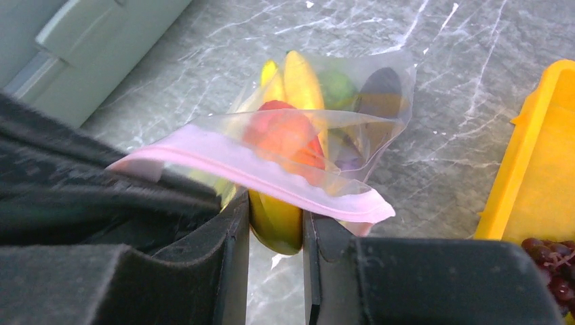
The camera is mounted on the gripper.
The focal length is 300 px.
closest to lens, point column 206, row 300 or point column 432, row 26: point column 206, row 300
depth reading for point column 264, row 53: 42.5 centimeters
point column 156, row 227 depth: 9.8 centimeters
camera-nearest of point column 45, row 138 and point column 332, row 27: point column 45, row 138
